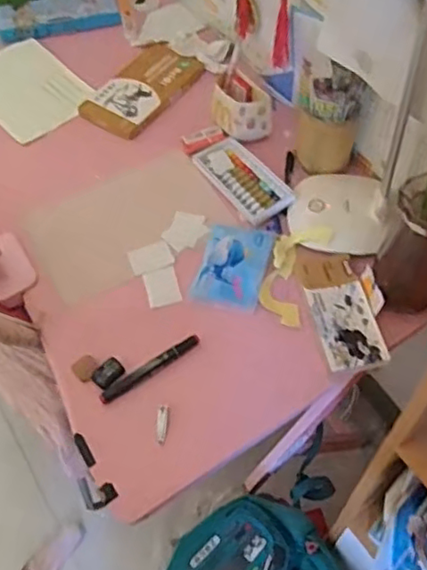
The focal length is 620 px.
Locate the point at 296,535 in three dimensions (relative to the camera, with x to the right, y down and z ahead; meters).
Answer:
(0.138, 0.412, 1.031)

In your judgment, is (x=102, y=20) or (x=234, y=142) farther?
(x=102, y=20)

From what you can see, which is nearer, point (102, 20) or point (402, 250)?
point (402, 250)

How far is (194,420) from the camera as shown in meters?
0.801

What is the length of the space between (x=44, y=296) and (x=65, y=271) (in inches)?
1.83

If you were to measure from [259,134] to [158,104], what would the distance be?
0.198 metres

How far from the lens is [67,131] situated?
3.519 feet

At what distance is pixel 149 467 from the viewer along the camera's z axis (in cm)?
77.6

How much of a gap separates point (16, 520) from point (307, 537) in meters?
0.782

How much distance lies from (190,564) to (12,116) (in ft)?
2.731

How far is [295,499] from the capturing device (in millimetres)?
1152

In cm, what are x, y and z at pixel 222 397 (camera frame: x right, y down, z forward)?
(1.2, 14.6, 81.4)

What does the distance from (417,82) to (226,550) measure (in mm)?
802

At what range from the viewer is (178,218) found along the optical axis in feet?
3.148

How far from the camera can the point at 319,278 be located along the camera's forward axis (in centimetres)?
88.6

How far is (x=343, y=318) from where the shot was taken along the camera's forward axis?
2.781 ft

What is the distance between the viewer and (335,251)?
0.904 metres

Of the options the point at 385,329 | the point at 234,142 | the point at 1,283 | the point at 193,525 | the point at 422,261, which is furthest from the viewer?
the point at 193,525

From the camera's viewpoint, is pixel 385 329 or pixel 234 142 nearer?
pixel 385 329

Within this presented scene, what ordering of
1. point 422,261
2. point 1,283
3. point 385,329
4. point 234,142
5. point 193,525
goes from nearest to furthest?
point 422,261 → point 385,329 → point 1,283 → point 234,142 → point 193,525

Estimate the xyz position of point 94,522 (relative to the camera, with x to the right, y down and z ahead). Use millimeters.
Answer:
(-266, 534, 1430)

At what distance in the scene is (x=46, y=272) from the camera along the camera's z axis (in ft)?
2.996

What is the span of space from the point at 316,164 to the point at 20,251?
0.477m
